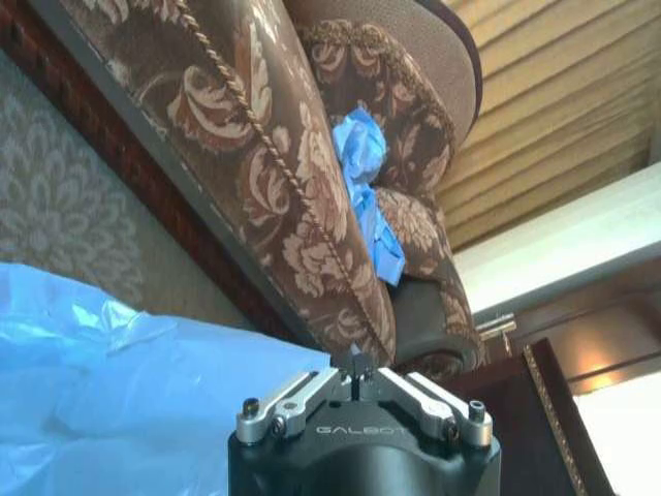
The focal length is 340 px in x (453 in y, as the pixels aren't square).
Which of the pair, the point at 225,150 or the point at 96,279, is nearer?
the point at 225,150

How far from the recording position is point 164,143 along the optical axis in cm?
62.4

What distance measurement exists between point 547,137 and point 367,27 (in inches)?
82.49

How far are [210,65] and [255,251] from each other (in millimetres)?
319

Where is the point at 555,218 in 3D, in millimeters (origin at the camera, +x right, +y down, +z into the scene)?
(1585, -171, 2403)

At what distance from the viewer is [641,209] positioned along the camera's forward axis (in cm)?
213.6

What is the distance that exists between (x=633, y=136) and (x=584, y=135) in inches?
16.87

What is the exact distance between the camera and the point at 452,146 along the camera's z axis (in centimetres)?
160.4

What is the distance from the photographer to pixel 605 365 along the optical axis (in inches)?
93.71

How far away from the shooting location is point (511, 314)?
2.277 meters

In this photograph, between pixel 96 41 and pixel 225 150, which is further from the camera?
pixel 225 150

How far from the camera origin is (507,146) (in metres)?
2.644

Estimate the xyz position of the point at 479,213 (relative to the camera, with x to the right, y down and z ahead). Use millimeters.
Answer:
(1329, -255, 3079)

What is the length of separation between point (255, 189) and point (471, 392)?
0.520m

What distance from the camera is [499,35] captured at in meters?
2.137

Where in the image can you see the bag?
(123,402)

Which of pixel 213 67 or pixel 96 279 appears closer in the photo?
pixel 213 67

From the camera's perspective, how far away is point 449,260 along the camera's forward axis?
59.27 inches
